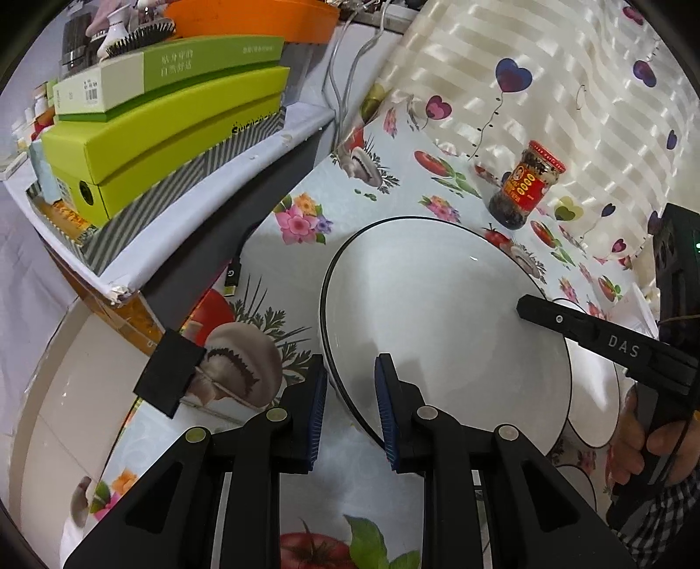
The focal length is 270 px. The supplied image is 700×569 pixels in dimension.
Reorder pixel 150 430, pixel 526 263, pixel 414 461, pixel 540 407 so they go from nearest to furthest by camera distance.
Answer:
pixel 414 461, pixel 150 430, pixel 540 407, pixel 526 263

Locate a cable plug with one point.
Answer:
(232, 275)

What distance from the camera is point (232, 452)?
0.062m

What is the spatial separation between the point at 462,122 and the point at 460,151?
0.066m

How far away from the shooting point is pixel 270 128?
30.3 cm

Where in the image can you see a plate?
(578, 485)

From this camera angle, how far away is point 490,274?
179 mm

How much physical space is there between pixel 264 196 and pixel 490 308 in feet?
1.051

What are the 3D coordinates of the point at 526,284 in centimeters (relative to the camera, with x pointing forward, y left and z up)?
(17.2, -13.5, 0.7)

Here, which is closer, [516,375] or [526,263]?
[516,375]

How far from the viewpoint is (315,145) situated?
1.555 feet

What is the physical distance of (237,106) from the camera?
214 millimetres

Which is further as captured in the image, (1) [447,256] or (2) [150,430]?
(1) [447,256]

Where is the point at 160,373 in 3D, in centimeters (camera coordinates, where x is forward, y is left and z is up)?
(12.9, 11.3, -4.8)

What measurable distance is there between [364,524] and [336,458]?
47 mm

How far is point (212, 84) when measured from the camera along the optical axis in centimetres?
16.2

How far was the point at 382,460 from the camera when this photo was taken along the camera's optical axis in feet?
0.453

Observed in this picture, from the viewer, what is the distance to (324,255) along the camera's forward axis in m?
0.212
